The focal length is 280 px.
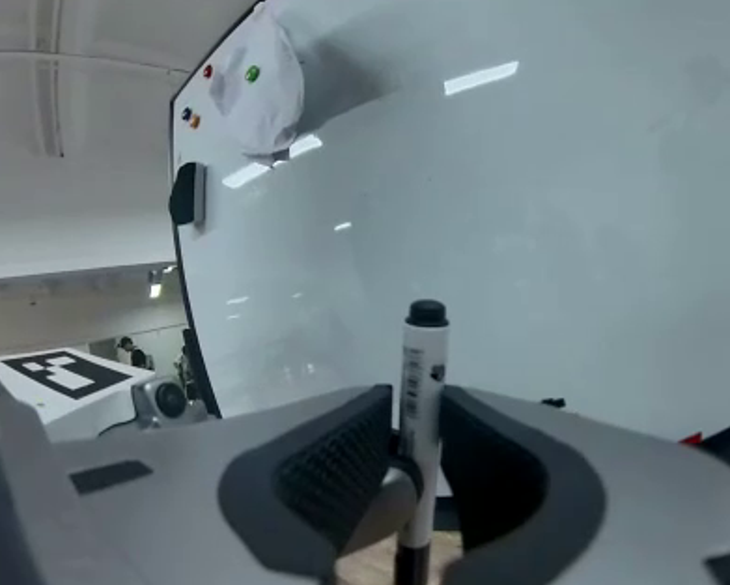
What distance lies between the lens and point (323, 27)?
31.5 cm

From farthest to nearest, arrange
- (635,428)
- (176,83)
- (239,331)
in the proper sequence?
(176,83) → (239,331) → (635,428)

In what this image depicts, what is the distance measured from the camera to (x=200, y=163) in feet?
1.570

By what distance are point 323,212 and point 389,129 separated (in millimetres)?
129

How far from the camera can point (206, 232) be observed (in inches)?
19.70

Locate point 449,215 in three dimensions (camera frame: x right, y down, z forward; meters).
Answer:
(0.083, -0.076, 0.264)

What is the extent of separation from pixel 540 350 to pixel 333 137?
0.340m

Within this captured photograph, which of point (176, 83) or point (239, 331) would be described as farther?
point (176, 83)

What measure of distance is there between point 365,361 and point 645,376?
0.297 metres

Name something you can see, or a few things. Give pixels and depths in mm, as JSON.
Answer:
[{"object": "whiteboard marker", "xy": [422, 370], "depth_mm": 102}]

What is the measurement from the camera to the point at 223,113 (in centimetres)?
44.4

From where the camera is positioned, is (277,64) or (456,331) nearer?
(456,331)

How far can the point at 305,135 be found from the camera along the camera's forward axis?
351mm

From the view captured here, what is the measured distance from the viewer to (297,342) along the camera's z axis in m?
0.399

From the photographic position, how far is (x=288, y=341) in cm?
40.9

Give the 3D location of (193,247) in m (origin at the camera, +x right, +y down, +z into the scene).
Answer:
(-0.346, -0.080, 0.532)

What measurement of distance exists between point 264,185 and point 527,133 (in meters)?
0.363

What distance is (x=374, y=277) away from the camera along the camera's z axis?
32.0cm
